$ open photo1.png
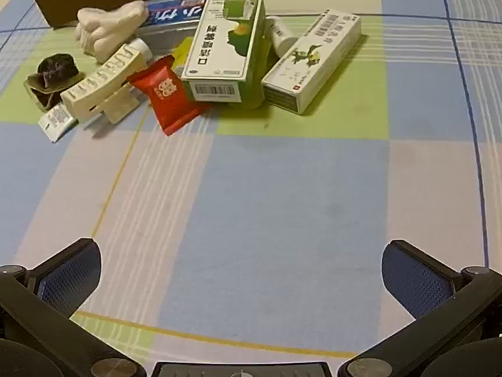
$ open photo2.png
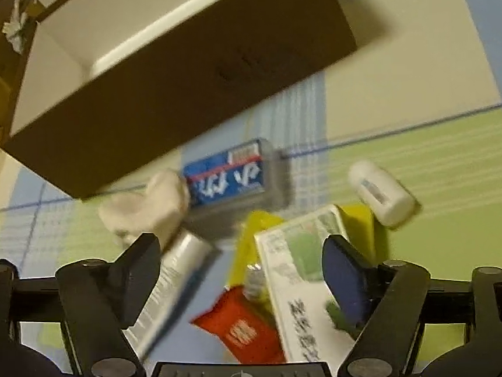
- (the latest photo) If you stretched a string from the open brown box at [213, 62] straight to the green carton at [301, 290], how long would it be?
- ~203 mm
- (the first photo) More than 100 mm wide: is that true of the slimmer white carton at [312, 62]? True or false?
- False.
